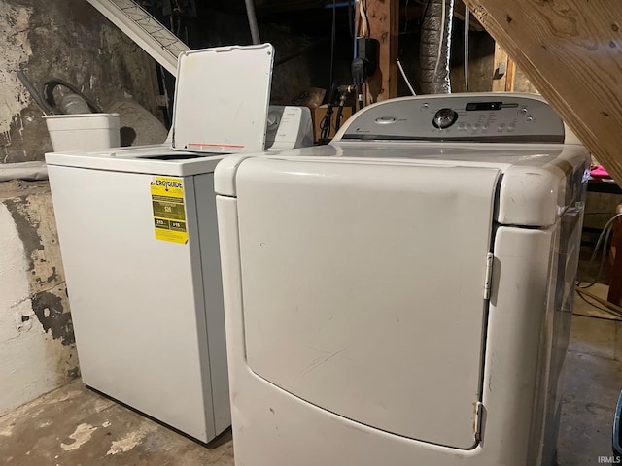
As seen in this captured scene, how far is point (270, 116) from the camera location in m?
1.67

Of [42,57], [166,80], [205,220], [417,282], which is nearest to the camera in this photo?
[417,282]

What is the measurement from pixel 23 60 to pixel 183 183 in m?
1.33

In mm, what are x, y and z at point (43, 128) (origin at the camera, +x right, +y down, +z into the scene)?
(-1245, -486, 2139)

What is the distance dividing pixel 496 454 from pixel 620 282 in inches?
89.3

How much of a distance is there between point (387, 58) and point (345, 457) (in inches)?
59.3

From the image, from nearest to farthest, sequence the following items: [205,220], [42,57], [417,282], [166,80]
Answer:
1. [417,282]
2. [205,220]
3. [42,57]
4. [166,80]

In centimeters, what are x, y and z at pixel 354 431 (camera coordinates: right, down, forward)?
(8, 39, 90)

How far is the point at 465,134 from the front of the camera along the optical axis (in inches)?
51.8

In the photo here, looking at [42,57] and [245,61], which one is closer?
[245,61]

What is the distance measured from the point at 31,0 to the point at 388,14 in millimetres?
1562

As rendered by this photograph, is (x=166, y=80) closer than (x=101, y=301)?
No

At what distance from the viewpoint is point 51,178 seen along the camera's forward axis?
1646 mm

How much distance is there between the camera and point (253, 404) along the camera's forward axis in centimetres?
104

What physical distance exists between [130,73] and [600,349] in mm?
2702

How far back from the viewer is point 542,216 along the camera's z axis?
653 mm

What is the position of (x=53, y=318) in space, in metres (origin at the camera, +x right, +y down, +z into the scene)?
(-1.03, 0.34, 1.84)

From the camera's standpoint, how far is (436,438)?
31.8 inches

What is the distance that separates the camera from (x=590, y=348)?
216 cm

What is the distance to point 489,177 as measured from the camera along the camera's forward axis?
2.25ft

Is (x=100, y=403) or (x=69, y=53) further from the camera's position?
(x=69, y=53)

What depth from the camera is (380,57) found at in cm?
187

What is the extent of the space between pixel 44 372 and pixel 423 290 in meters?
1.71
